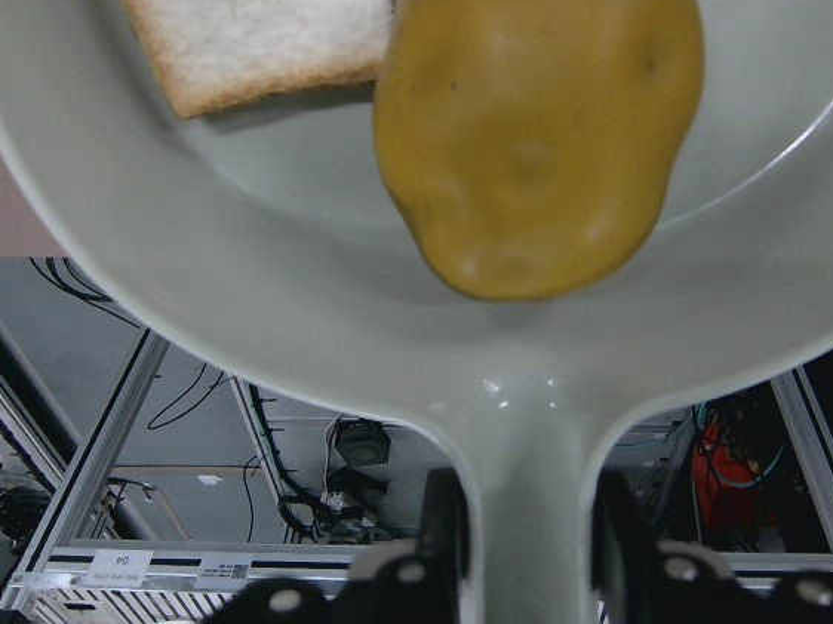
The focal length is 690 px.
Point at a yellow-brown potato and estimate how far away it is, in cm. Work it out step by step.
Location: (538, 91)
Endpoints: (375, 105), (695, 105)
Apparent span = 695 - 375 = 320 px
Actual span ≈ 6.3 cm
Depth = focal length × actual span / apparent span = 690 × 6.3 / 320 = 13.6 cm
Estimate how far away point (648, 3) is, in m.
0.123
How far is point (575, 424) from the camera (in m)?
0.143
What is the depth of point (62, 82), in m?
0.145
